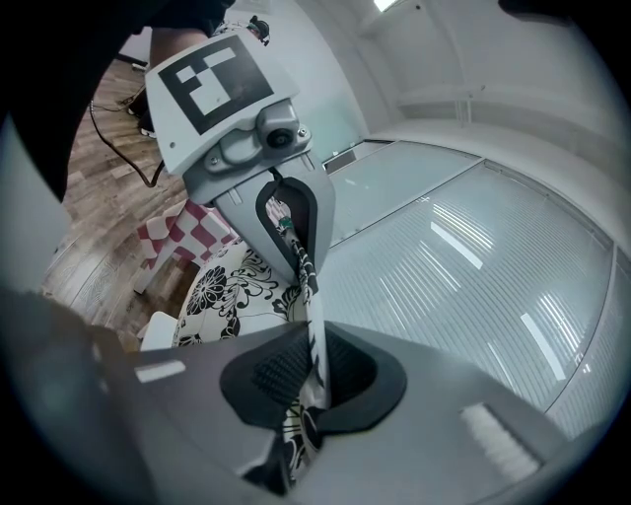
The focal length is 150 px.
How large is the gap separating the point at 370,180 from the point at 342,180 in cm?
33.8

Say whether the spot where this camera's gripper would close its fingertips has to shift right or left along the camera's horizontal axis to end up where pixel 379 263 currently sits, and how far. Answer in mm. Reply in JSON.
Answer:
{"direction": "right", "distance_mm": 307}

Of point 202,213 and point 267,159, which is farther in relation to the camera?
point 202,213

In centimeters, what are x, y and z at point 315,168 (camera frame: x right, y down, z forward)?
(0.0, -6.8, 12.1)

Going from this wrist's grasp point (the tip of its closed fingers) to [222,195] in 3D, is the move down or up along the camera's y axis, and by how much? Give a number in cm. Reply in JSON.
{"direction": "up", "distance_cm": 9.3}

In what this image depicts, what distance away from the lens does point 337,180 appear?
4.805ft

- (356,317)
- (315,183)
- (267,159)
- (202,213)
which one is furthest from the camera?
(356,317)

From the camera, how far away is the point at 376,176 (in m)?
1.176

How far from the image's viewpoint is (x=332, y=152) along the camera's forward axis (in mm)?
2378

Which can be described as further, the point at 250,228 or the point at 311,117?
the point at 311,117

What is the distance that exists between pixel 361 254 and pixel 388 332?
39.0 cm

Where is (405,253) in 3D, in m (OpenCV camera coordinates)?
(0.418, 0.039, 0.614)

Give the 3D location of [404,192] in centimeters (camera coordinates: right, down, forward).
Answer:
(59.7, -35.0, 86.0)

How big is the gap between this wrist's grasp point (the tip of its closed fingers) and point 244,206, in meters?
0.098

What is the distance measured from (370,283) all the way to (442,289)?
29.3 cm

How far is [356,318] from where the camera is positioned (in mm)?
542

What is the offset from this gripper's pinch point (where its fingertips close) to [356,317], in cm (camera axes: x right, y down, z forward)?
(17.4, 23.6, 43.9)

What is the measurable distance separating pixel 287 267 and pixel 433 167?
137.7cm

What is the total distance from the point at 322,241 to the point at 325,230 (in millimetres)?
11

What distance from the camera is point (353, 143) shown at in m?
2.359

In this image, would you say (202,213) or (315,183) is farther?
(202,213)

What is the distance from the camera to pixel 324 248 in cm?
14.0

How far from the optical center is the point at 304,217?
14.5cm

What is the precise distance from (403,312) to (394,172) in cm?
111.8

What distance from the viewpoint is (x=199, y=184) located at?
0.307ft

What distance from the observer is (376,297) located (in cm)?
56.1

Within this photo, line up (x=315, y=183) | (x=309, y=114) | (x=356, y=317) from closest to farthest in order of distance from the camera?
(x=315, y=183) → (x=356, y=317) → (x=309, y=114)
